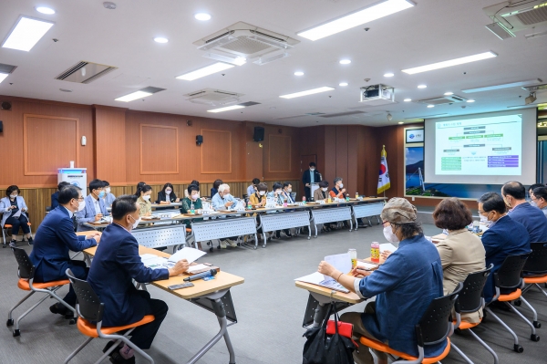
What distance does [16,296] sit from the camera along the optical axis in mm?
4324

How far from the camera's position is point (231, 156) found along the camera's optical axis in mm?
11984

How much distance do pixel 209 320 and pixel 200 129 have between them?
8.32 metres

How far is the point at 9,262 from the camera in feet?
19.7

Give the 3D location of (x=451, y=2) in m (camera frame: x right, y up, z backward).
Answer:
(1.79, 1.80, -3.61)

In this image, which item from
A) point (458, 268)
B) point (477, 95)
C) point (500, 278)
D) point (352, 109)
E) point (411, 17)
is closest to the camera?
point (458, 268)

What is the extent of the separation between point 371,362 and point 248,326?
1.47m

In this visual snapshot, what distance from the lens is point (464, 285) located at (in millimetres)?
2463

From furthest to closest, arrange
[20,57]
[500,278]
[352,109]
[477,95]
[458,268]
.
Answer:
[352,109] > [477,95] > [20,57] > [500,278] > [458,268]

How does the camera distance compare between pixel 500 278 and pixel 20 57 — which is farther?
pixel 20 57

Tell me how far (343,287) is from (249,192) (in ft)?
24.4

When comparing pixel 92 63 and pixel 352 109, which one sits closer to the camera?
pixel 92 63

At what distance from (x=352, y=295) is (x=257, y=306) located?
206 cm

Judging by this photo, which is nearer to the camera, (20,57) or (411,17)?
(411,17)

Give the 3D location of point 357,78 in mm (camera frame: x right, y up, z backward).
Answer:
(1555, 1900, -6625)

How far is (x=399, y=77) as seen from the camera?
652 cm

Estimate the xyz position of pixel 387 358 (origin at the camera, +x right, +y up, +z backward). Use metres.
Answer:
(0.78, -1.20, -2.46)

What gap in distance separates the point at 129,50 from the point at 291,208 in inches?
180

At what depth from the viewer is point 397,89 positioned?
24.9 feet

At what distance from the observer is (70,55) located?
16.8 ft

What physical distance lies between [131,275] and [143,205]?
4.09 metres

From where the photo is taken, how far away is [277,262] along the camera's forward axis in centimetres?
597

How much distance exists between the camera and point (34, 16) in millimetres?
3898
